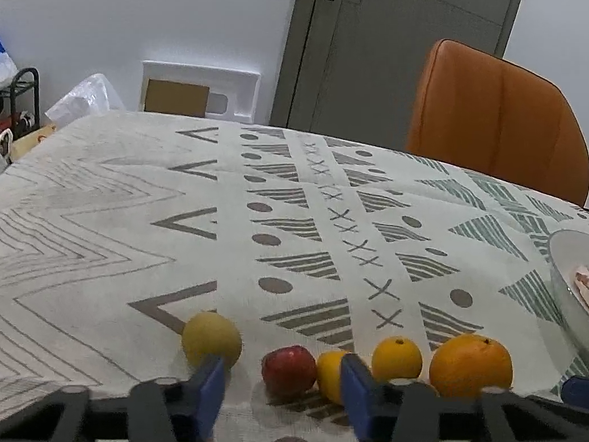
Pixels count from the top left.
To bring the yellow fruit at (466,364) to the yellow-green fruit at (208,333), is the motion to the right or to the left in the image?
left
Is the red fruit at (287,369) to the right of the yellow fruit at (466,364) or to the left of it, in the image?
left
Would the red fruit at (287,369) be too wide to fit between fingers spread 60 mm apart? (yes/no)
no
